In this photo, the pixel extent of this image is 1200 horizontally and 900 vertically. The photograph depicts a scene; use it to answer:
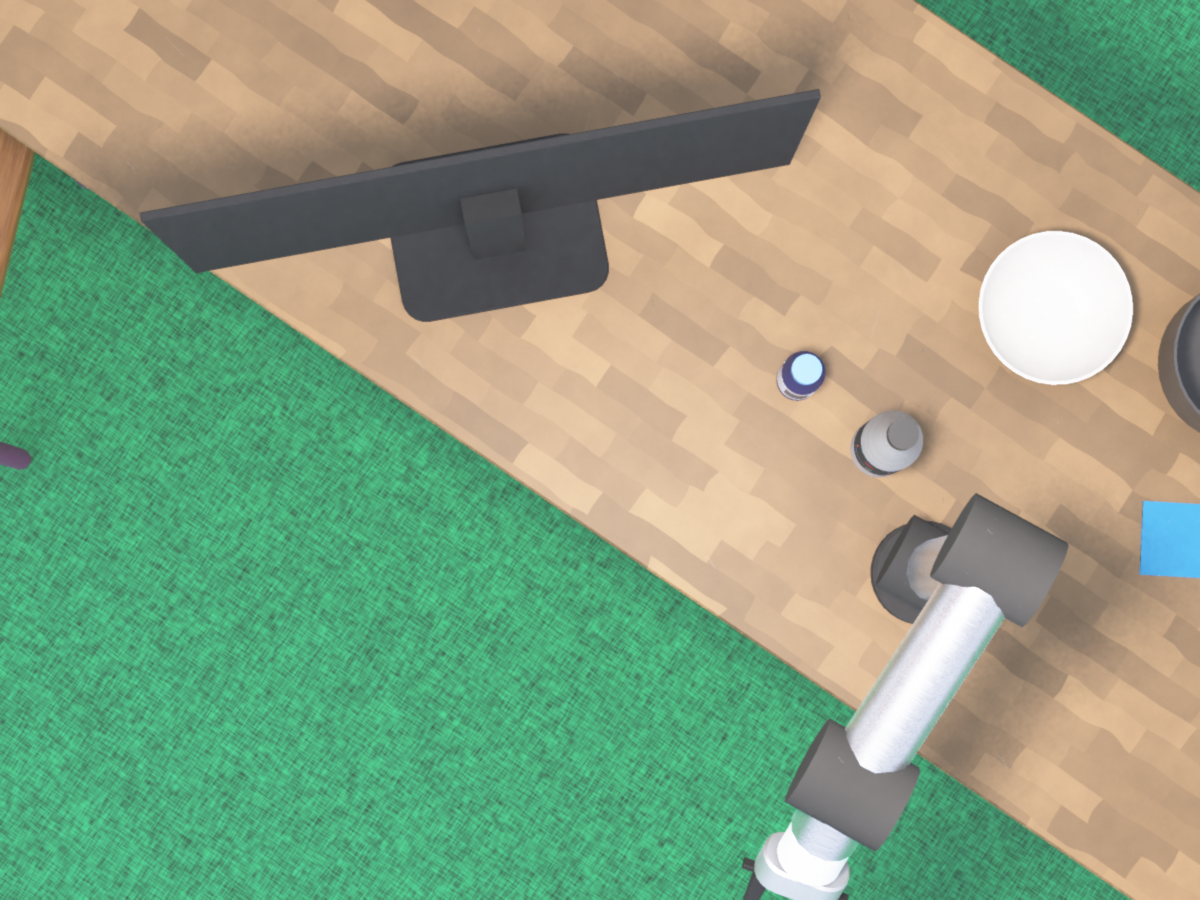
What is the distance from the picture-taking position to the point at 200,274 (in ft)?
12.626

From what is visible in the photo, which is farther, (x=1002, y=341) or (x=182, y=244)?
(x=1002, y=341)

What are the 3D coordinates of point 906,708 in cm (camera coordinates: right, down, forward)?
(26.1, 22.0, 249.3)

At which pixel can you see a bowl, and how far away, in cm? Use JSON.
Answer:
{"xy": [1055, 307], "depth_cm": 306.7}

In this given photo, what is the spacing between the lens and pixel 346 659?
150.36 inches

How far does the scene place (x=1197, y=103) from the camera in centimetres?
387.4

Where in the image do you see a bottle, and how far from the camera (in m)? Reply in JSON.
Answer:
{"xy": [886, 444], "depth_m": 2.865}

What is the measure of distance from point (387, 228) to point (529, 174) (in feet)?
0.752

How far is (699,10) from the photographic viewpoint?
10.129 ft

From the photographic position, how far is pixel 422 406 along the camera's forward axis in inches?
120.44

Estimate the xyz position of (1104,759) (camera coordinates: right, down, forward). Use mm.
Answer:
(524, 322, 3043)

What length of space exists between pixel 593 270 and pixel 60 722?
45.62 inches

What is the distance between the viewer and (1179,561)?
3052mm

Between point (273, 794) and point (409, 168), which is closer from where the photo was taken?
point (409, 168)

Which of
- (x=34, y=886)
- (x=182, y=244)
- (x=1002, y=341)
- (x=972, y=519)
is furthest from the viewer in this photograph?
(x=34, y=886)

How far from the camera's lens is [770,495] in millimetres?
3057

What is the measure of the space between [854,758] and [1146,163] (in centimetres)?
88.3

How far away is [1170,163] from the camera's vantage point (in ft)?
12.692

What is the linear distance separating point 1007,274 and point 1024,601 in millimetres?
670
